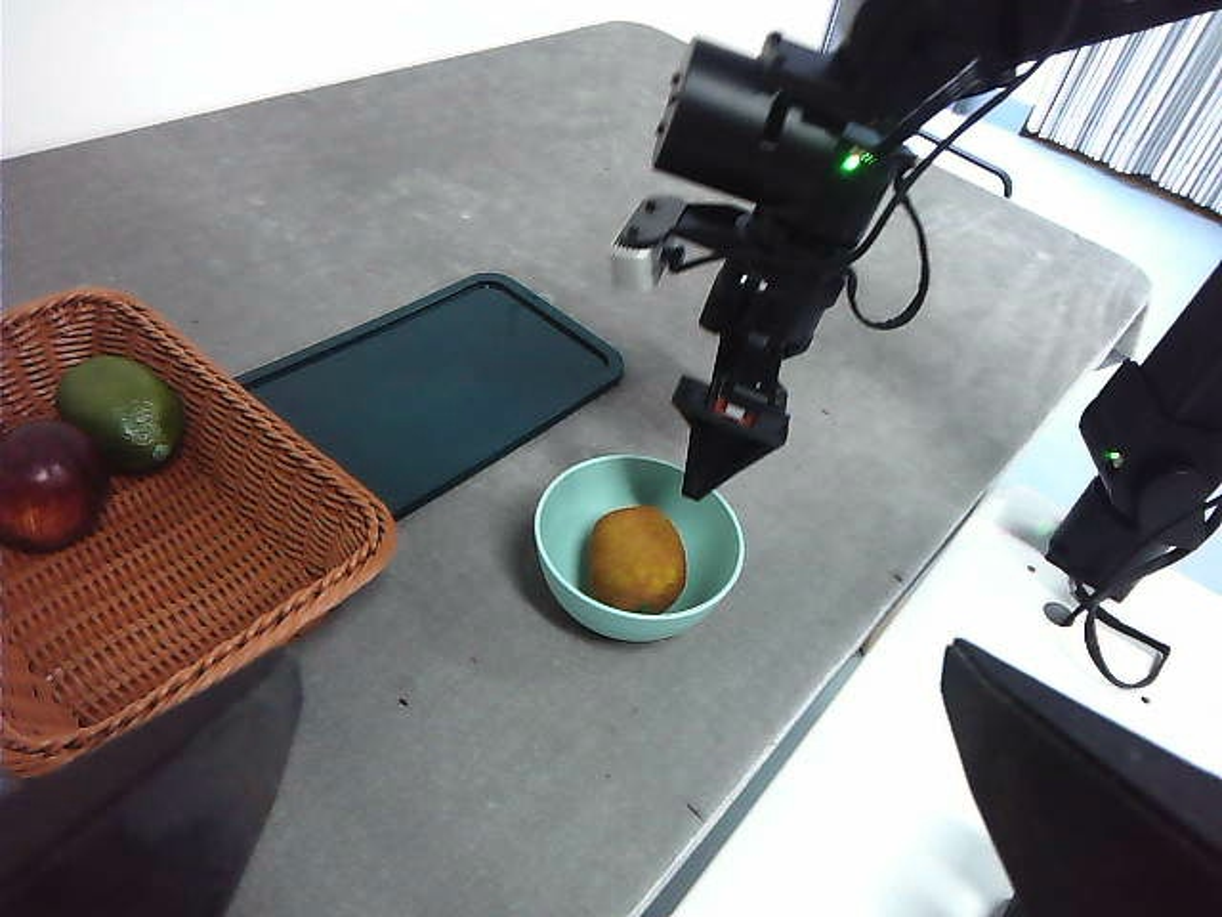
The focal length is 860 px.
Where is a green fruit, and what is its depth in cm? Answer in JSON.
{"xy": [117, 411], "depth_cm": 48.1}
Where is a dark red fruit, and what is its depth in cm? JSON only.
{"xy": [44, 480], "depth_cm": 43.8}
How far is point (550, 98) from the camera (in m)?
1.014
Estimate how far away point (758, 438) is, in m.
0.466
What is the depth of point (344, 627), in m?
0.478
